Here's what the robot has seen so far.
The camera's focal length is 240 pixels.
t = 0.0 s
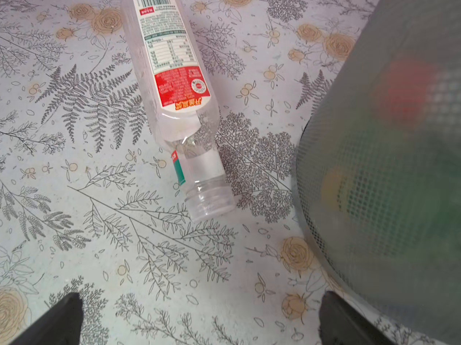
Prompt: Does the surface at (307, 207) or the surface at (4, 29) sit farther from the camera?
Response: the surface at (4, 29)

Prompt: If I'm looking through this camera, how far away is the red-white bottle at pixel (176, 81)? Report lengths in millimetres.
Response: 195 millimeters

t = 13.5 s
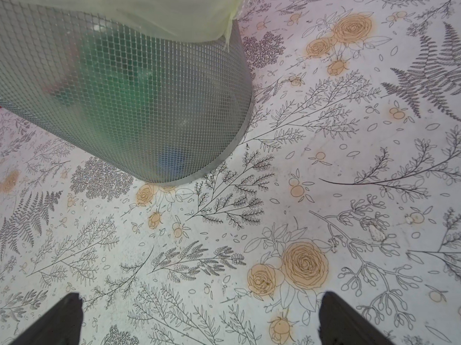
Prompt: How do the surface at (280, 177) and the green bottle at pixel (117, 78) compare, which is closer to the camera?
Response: the green bottle at pixel (117, 78)

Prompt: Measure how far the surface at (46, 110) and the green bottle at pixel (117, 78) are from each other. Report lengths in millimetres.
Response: 59 millimeters

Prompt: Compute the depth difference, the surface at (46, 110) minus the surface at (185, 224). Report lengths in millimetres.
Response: -122 millimeters

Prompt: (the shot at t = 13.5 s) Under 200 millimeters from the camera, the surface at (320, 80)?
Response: no

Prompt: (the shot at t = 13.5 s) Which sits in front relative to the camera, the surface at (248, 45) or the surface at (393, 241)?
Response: the surface at (393, 241)

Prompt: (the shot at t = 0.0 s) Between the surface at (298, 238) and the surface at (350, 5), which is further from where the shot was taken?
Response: the surface at (350, 5)

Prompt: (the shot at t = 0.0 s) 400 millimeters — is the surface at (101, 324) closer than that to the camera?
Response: yes

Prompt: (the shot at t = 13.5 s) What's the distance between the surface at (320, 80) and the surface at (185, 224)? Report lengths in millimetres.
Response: 223 millimeters

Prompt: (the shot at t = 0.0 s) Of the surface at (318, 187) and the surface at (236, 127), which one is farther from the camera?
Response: the surface at (236, 127)

